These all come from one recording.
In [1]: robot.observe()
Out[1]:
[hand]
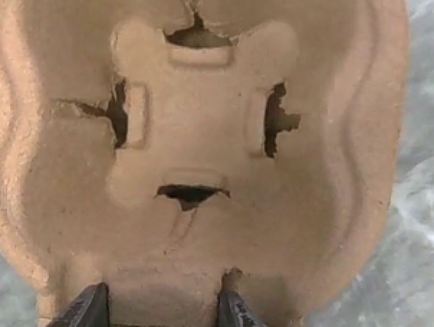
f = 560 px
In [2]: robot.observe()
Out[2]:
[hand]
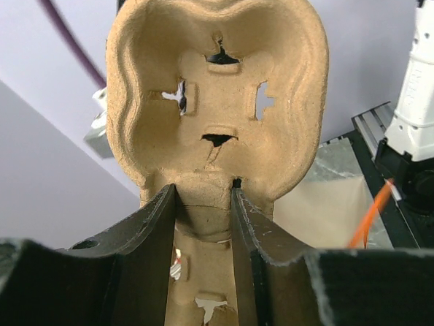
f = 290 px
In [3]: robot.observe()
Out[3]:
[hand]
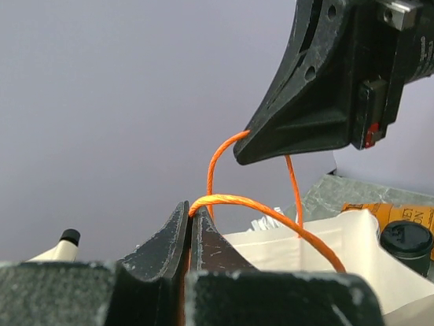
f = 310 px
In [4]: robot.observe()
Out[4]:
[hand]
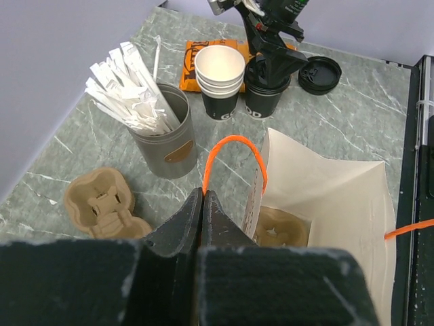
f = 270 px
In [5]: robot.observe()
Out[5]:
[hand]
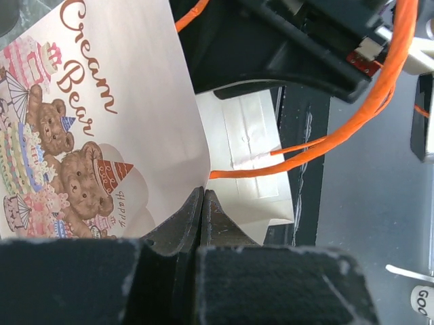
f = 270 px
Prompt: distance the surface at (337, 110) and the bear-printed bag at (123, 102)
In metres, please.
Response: 0.517 m

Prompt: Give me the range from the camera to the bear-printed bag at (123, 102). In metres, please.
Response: 0.155 m

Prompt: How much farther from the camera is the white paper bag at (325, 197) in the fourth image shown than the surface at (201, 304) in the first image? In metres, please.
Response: 0.181 m

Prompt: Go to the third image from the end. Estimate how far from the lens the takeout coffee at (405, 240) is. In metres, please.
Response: 0.594 m

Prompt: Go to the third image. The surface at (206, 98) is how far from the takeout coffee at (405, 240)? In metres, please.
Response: 0.520 m

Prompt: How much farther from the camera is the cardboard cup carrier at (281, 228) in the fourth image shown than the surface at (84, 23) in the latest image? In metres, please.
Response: 0.304 m

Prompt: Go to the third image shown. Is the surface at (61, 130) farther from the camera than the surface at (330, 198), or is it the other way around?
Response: the surface at (330, 198)

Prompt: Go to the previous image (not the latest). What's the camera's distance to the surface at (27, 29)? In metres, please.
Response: 0.448 m

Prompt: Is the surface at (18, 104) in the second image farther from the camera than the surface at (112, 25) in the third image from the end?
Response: yep

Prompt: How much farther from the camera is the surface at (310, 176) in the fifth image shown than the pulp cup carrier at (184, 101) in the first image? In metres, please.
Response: 0.345 m

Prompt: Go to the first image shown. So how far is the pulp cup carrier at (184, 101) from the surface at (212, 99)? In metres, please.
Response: 0.008 m

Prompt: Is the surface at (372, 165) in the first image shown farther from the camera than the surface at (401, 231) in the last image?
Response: nope

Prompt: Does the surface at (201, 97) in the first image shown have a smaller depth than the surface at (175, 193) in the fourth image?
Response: yep

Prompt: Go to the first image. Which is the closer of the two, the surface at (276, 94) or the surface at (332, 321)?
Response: the surface at (276, 94)

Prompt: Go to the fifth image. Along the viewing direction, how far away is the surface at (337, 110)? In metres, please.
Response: 0.561 m

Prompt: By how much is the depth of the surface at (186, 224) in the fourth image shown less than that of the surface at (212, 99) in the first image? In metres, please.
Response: 0.079 m

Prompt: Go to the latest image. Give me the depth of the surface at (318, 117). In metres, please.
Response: 0.537 m

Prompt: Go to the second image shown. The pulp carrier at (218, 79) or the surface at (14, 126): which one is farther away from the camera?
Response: the surface at (14, 126)

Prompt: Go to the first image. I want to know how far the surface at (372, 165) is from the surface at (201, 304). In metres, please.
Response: 0.053 m

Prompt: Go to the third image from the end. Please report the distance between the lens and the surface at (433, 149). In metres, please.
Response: 0.789 m

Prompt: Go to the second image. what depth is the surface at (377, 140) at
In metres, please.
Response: 0.637 m

